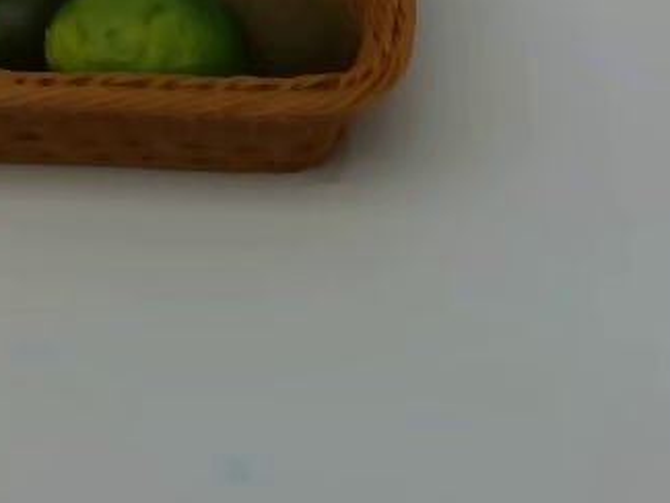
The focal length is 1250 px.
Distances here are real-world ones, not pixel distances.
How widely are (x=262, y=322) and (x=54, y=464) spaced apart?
3.96 inches

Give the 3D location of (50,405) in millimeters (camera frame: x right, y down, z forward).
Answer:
(-107, 58, 469)

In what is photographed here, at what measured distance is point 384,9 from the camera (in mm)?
554

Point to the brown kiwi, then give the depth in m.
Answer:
(291, 7), 0.543 m

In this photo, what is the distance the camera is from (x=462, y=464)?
45.3 centimetres

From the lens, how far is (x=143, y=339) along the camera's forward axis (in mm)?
492

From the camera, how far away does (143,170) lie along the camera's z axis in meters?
0.559

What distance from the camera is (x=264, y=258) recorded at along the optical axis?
523mm

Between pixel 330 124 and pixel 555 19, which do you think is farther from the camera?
pixel 555 19

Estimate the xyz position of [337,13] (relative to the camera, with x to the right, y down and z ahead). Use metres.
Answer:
(0.001, -0.104, 0.552)

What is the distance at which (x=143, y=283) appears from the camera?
1.680 ft

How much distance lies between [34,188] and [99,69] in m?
0.065

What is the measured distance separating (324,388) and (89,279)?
11.2cm

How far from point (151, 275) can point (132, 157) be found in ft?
0.211

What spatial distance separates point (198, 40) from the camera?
0.527 metres

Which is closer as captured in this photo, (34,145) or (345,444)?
(345,444)

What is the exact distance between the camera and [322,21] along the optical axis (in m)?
0.544
